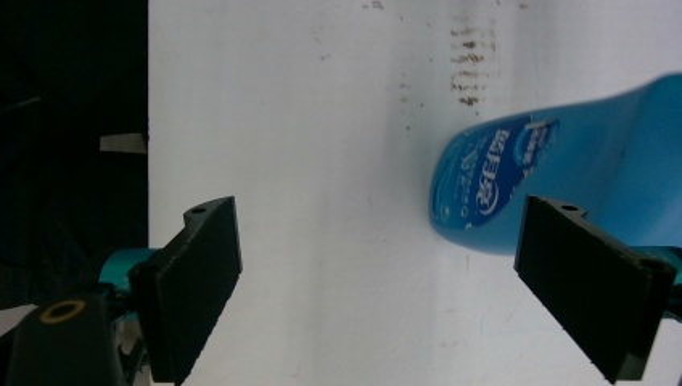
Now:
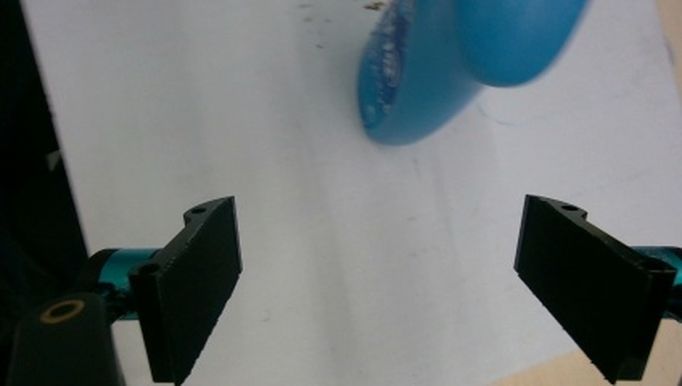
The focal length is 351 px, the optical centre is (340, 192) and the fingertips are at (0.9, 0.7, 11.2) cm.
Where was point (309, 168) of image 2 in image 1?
[369, 242]
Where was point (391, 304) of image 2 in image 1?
out of view
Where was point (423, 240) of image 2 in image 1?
[455, 333]
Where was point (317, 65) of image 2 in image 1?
[401, 145]
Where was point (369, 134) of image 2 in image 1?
[435, 225]
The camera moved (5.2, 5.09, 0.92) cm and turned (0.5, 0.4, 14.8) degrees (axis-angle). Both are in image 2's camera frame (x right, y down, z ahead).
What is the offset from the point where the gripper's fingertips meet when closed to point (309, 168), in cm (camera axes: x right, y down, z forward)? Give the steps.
Same point in image 1: (369, 242)
Lens distortion: small
Corrected for the turn = (369, 242) rotated by (-0.5, -0.4, -14.8) degrees = (379, 236)
Parallax in x = 379 - 309 = 70 px
Pixels from centre = 379 - 340 = 39 px
Depth = (focal length × move right - pixels from centre × move ahead) / parallax = (351 × 5.2 - 39 × 0.92) / 70 = (1825.2 - 35.88) / 70 = 1789.32 / 70 = 25.6 cm
Right of the camera = (x - centre x) × depth / focal length = (309 - 340) × 25.6 / 351 = -2.3 cm
Down from the camera = (y - centre y) × depth / focal length = (168 - 192) × 25.6 / 351 = -1.8 cm
Offset = (right, down, depth) - fingertips = (-2.3, -1.8, 25.6) - (0.9, 0.7, 11.2) = (-3.2, -2.5, 14.4) cm
Between the fingers? no
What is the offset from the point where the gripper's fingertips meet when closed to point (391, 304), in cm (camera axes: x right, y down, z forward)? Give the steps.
Same point in image 1: out of view, so can't triangulate
Depth by eye ≈ 25.8 cm
Right of the camera = (x - centre x) × depth / focal length = (391 - 340) × 25.8 / 351 = 3.7 cm
Down from the camera = (y - centre y) × depth / focal length = (304 - 192) × 25.8 / 351 = 8.2 cm
Offset = (right, down, depth) - fingertips = (3.7, 8.2, 25.8) - (0.9, 0.7, 11.2) = (2.8, 7.5, 14.6) cm
Between the fingers? no
